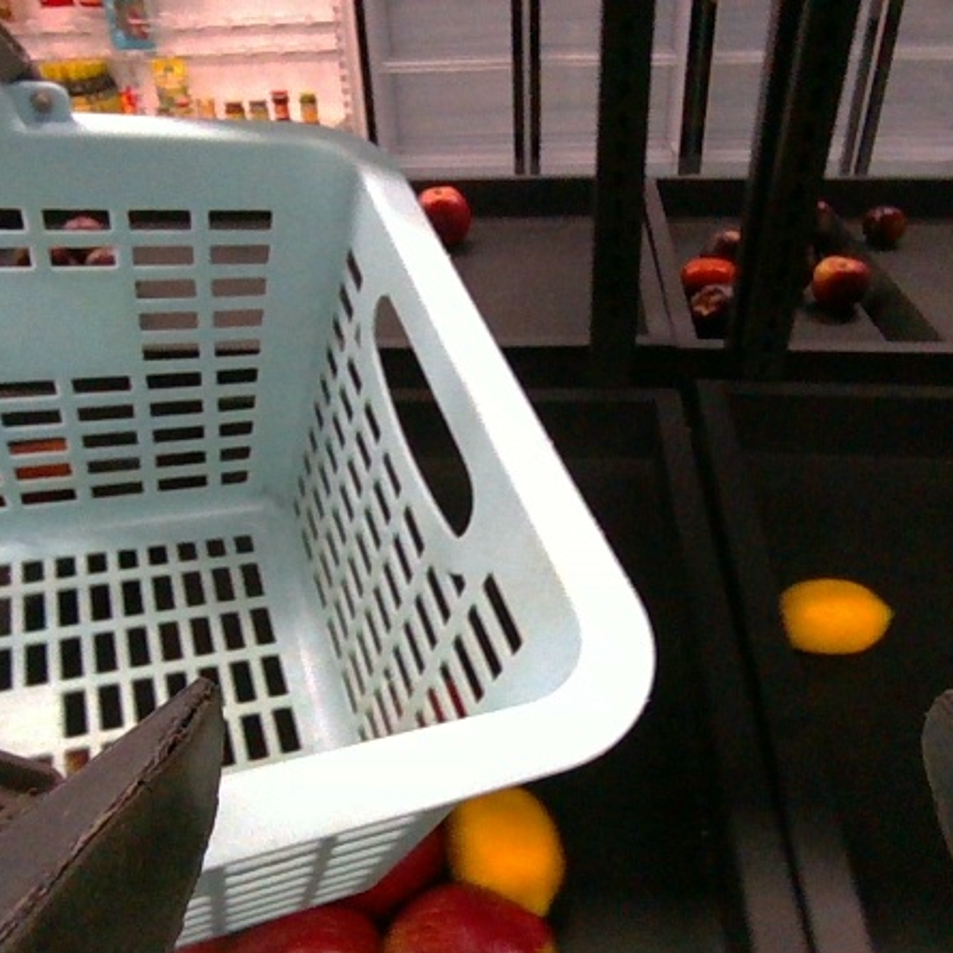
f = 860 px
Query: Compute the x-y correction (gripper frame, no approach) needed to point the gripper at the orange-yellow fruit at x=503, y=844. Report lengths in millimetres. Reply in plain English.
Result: Aligning the claw with the orange-yellow fruit at x=503, y=844 in the gripper's own frame takes 9 millimetres left and 246 millimetres down.
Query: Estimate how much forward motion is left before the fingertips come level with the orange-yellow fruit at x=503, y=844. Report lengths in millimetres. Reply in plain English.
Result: To be level with the orange-yellow fruit at x=503, y=844, the gripper must still advance 184 millimetres.
